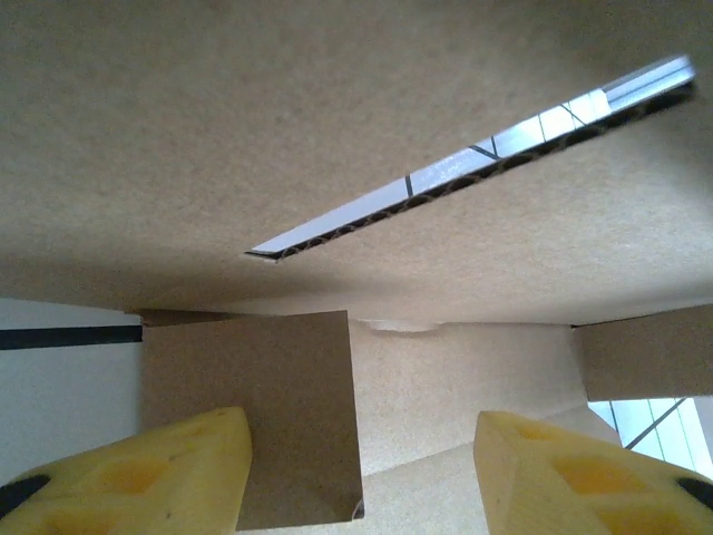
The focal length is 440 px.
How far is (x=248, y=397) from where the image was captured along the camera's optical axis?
0.327ft

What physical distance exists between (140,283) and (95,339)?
0.062ft

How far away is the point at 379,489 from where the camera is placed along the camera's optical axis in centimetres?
14.2

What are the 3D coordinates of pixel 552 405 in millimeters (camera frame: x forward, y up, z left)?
(247, -76, -112)

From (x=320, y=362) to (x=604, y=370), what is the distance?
0.855ft

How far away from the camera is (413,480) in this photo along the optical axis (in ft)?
0.506

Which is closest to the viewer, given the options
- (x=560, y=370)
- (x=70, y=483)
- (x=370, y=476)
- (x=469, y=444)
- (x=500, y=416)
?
(x=70, y=483)

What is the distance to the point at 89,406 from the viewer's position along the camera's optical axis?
93 mm

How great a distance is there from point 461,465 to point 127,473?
0.139 m

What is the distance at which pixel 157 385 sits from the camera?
0.332 feet

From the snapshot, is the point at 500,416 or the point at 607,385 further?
the point at 607,385

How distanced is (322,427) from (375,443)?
5.6 centimetres

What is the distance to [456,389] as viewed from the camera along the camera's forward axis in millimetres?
185

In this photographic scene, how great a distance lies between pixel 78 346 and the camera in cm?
9.4

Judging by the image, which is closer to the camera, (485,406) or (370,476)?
(370,476)

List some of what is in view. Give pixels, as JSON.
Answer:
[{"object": "slotted cardboard panel", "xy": [335, 124]}]

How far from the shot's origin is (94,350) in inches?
3.77

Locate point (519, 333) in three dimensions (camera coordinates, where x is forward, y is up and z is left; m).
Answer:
(0.239, -0.035, -0.090)
